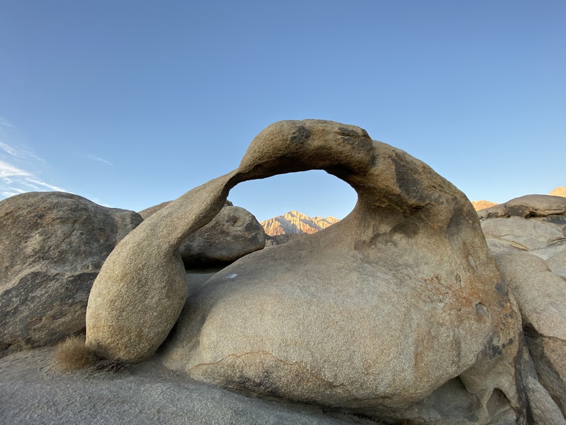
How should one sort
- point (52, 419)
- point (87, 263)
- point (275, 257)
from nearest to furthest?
point (52, 419), point (87, 263), point (275, 257)

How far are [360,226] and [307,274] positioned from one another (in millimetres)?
1011

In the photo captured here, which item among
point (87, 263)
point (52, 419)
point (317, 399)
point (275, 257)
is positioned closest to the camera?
point (52, 419)

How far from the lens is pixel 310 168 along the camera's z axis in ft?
12.2

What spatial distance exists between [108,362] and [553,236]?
34.1 feet

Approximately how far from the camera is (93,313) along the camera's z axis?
2.94 m

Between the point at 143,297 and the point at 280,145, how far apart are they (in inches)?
74.5

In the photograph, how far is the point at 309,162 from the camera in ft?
11.5

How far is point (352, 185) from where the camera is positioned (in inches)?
155

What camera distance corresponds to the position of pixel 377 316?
3.09 meters

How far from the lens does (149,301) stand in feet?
9.93

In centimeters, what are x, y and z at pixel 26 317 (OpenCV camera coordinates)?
(-249, 102, 319)

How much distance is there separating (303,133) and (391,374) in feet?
7.65

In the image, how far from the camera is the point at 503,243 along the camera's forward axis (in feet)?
30.2

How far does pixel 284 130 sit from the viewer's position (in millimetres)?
3150

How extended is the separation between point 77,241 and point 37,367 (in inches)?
51.5

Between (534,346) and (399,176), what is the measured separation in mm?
2336

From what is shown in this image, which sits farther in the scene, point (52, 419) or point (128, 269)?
point (128, 269)

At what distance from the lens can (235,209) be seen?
6.11m

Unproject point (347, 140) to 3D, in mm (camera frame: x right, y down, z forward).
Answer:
(637, -710, 3270)

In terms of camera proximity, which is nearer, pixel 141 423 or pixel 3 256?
pixel 141 423

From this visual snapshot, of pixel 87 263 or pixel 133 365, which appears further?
pixel 87 263

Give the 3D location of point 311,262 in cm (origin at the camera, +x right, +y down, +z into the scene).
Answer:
(35, 60, 400)
